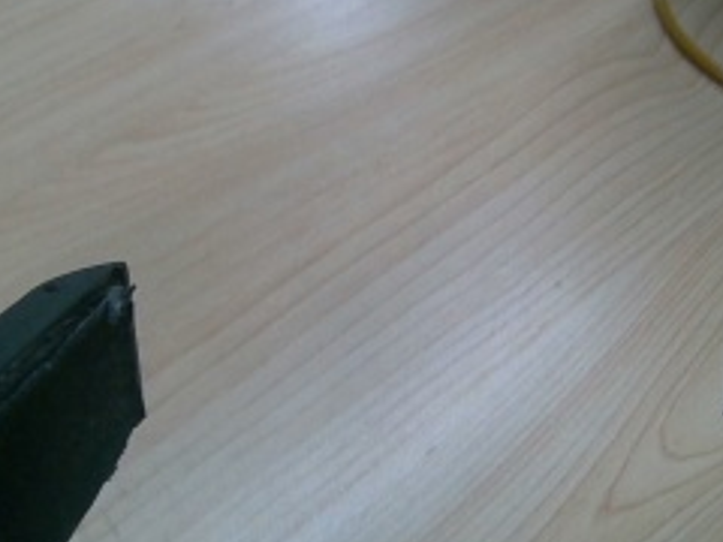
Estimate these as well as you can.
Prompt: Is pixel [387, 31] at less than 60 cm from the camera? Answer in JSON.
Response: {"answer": true}

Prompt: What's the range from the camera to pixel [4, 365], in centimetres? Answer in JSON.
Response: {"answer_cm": 6.7}

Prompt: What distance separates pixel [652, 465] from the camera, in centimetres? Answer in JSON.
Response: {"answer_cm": 21.4}

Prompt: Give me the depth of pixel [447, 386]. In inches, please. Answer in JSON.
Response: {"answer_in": 9.0}

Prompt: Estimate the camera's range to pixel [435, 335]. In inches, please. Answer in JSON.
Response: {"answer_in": 9.4}

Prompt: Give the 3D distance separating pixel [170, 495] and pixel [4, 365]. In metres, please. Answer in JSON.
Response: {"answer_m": 0.163}

